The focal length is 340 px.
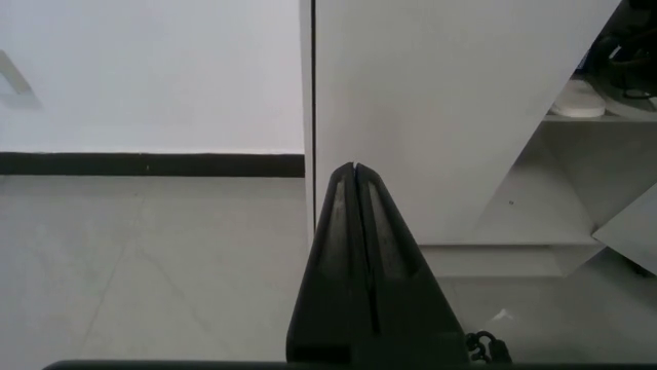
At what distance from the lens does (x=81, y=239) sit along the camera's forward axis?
1.982 feet

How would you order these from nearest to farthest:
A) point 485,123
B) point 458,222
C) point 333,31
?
point 333,31 → point 485,123 → point 458,222

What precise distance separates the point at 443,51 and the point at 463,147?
11.0cm

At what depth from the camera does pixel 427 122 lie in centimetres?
30.7

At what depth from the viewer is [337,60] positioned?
25.7cm

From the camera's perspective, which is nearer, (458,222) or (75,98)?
(458,222)

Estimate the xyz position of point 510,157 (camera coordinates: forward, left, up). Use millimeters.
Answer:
(343, -192, 33)

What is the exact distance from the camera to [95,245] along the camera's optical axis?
59.9cm

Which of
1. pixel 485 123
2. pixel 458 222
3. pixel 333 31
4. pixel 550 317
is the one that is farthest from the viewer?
pixel 550 317

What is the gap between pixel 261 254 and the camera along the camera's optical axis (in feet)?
1.95

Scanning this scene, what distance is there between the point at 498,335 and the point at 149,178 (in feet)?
2.32

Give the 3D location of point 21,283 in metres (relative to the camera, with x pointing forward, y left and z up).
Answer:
(0.557, 0.513, -0.158)

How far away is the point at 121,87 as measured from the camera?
55.0cm

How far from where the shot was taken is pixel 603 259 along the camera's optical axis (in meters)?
0.60

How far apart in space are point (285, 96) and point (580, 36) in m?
0.41

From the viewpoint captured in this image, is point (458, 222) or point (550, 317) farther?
point (550, 317)

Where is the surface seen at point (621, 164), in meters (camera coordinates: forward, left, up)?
(0.443, -0.401, 0.033)

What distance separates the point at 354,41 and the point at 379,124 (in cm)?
8.3

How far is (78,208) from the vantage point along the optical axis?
643 mm

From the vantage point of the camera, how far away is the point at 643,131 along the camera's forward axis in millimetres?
415

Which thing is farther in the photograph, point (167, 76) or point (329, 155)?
point (167, 76)

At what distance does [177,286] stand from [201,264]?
5.1 centimetres

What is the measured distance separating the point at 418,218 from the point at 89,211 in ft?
2.01
